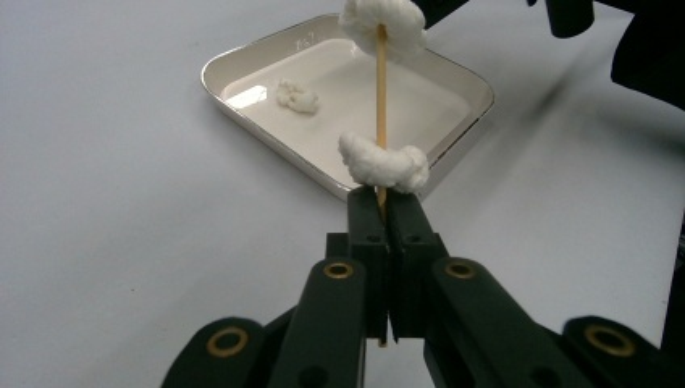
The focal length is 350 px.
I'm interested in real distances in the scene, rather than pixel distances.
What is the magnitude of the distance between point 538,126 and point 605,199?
6.8 centimetres

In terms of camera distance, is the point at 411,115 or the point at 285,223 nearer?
the point at 285,223

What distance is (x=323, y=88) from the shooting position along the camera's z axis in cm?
24.3

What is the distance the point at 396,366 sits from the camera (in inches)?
5.34

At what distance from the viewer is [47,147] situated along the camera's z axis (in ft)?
0.601

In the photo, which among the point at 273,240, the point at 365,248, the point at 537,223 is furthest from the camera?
the point at 537,223

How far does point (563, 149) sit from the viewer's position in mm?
235

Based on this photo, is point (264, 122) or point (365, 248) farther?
point (264, 122)

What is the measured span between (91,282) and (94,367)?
3.5 centimetres

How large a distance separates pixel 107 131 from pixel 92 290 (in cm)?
9.8

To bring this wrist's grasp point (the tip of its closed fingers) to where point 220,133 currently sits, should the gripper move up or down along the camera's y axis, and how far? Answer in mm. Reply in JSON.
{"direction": "up", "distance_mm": 43}

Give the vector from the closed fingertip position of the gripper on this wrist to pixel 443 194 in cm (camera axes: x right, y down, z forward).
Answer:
(4.7, -0.7, 8.3)

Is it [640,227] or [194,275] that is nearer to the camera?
[194,275]

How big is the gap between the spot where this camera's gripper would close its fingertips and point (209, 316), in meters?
0.079

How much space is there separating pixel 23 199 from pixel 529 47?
1.288 ft

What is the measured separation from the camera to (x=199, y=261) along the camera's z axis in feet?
0.503

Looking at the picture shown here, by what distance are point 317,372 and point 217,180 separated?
15.3cm

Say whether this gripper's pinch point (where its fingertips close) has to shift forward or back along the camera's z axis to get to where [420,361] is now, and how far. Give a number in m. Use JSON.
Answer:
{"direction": "forward", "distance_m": 0.024}

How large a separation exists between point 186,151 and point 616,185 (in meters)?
0.260

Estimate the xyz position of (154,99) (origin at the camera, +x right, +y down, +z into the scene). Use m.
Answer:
(-0.118, -0.059, 0.218)

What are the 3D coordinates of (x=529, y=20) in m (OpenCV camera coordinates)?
(0.200, -0.187, 0.373)

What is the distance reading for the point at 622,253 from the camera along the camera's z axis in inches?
7.26

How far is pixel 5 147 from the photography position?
18.0cm

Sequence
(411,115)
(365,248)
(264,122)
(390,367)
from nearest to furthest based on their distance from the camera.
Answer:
(365,248)
(390,367)
(264,122)
(411,115)

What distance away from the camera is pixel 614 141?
24.8 cm

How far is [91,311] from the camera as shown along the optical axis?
5.30 inches

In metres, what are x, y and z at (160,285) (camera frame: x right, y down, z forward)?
(-0.075, 0.038, 0.144)
